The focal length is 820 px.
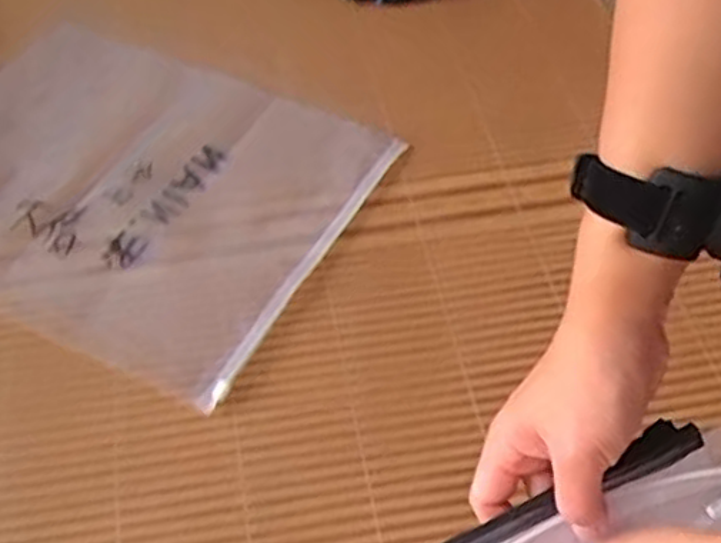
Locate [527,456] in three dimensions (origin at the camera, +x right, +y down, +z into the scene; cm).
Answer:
(7.8, 8.6, 38.4)

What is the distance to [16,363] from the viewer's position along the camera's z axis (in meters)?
0.552

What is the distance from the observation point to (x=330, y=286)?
59.5 centimetres

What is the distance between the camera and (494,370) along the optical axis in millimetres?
553

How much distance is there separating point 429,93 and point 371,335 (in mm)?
266

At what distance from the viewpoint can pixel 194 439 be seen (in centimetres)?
51.5

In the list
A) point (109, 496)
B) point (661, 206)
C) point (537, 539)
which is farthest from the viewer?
point (109, 496)

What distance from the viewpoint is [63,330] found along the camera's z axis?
56.7 centimetres

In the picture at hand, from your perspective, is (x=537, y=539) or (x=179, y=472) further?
(x=179, y=472)

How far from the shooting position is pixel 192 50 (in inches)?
31.04

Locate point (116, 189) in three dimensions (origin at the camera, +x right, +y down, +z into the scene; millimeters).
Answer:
(-198, -66, 660)

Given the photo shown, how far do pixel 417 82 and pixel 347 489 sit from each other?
39.3cm

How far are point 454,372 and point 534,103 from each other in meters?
0.285

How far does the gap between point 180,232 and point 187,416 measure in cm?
16.8

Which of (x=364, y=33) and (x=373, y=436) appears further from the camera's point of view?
(x=364, y=33)

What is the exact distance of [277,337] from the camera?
564 millimetres

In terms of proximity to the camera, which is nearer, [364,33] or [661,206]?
[661,206]

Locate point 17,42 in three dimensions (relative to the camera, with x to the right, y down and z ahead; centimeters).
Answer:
(-36.3, -24.3, 86.4)

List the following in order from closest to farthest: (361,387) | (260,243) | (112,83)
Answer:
(361,387) → (260,243) → (112,83)

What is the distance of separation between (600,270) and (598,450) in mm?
77

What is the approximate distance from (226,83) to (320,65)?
0.089m

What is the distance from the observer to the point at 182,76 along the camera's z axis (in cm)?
75.7

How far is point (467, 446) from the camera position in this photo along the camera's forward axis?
518 mm
